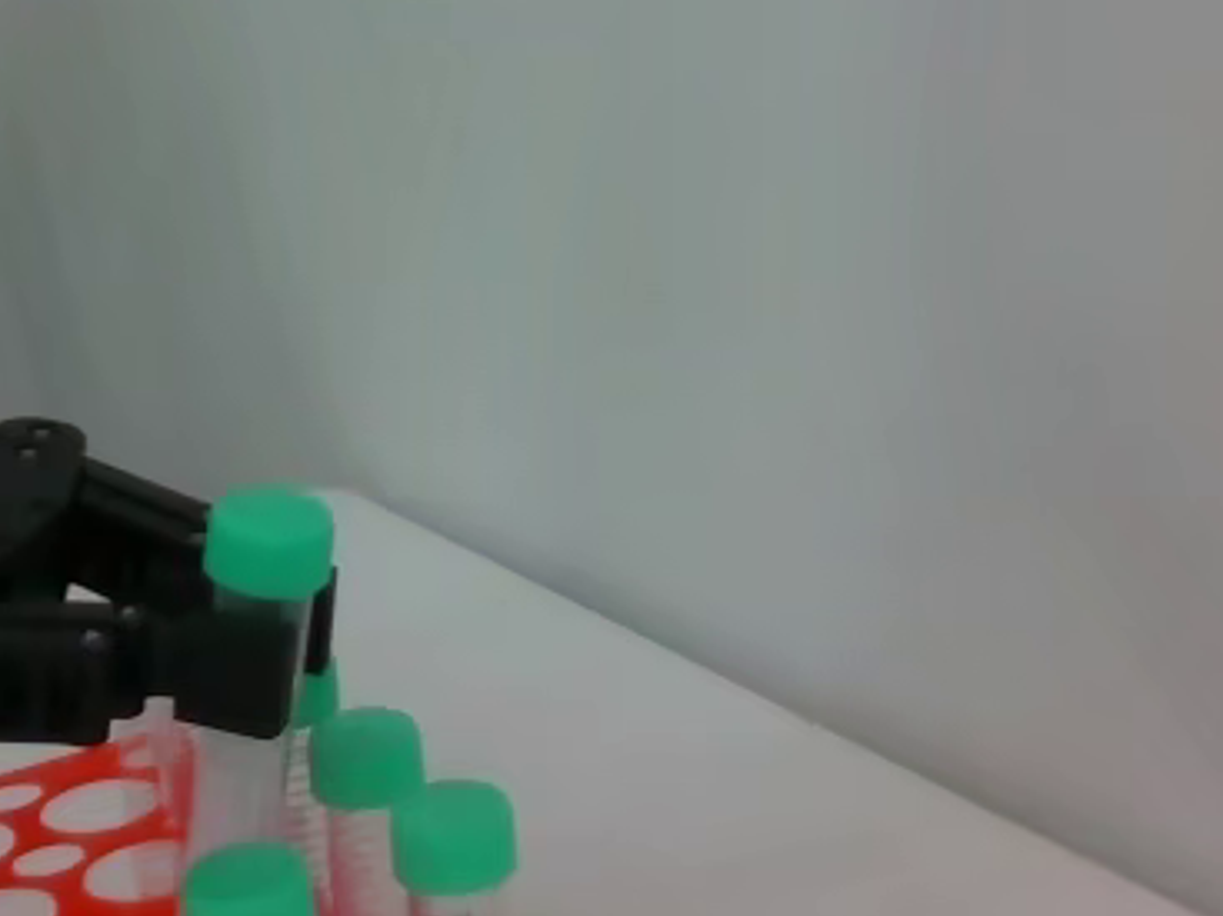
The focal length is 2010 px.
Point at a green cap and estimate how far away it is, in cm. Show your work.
Pixel: (248, 914)
Opposite edges: (184, 907), (311, 907)
Span in the image = 311 - 184 = 127 px
True span ≈ 1.9 cm
Distance = focal length × true span / span in the image = 2010 × 1.9 / 127 = 30.1 cm
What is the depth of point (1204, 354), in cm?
47.4
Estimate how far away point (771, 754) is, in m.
0.59
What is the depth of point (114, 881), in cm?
44.6
